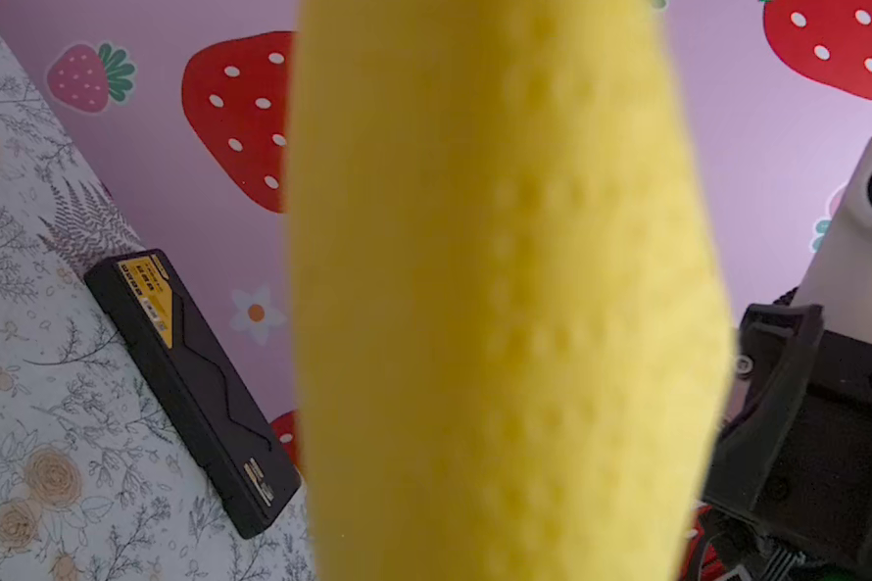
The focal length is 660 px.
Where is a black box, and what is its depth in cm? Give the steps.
Position in the image: (215, 414)
Endpoints: (118, 257), (277, 516)
Apparent size = sqrt((277 - 118)**2 + (516 - 257)**2) = 304 px
Actual size ~ 24.3 cm
Distance from the camera = focal length * actual size / apparent size = 660 * 24.3 / 304 = 52.8 cm
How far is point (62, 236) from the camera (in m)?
0.540
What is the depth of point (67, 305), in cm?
50.5
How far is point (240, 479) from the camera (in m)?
0.543
